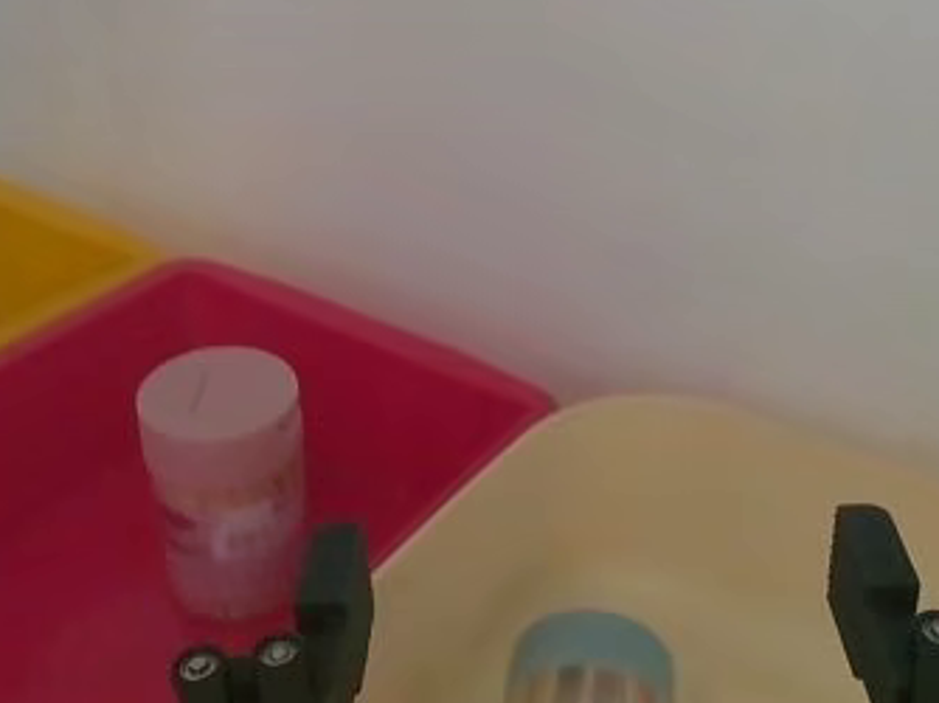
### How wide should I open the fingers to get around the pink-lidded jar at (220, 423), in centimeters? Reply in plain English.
The pink-lidded jar at (220, 423) is approximately 4.3cm in width.

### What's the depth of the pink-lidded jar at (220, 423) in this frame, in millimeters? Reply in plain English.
The camera is separated from the pink-lidded jar at (220, 423) by 329mm.

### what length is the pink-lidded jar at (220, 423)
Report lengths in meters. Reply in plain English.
Lengthwise, the pink-lidded jar at (220, 423) comes in at around 0.089m.

